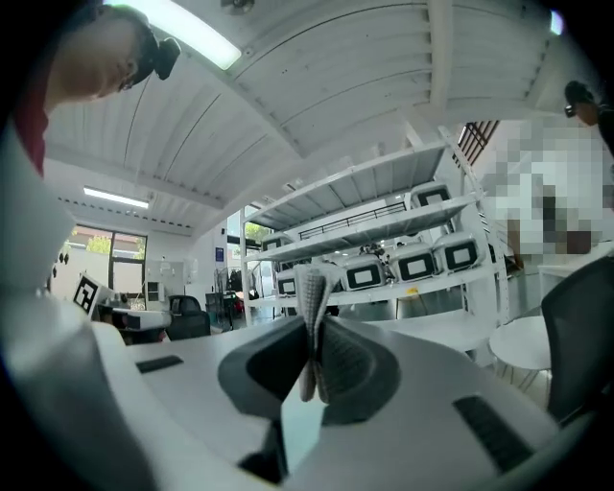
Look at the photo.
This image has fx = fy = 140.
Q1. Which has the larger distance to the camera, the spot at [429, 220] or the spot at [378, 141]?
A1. As for the spot at [429, 220] and the spot at [378, 141], the farther away is the spot at [378, 141].

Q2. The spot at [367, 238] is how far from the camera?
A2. Seen from the camera, the spot at [367, 238] lies at a depth of 1.28 m.

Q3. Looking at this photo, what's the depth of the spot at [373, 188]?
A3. In this image, the depth of the spot at [373, 188] is roughly 1.22 m.

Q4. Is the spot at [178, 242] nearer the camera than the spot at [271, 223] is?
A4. no

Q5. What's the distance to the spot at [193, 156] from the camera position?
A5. The depth at the spot at [193, 156] is 1.47 m.

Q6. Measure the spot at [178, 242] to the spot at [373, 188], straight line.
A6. The 3D distance between the spot at [178, 242] and the spot at [373, 188] comes to 4.46 m.

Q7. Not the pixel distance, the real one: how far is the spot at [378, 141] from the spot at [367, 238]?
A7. The 3D distance between the spot at [378, 141] and the spot at [367, 238] comes to 1.21 m.

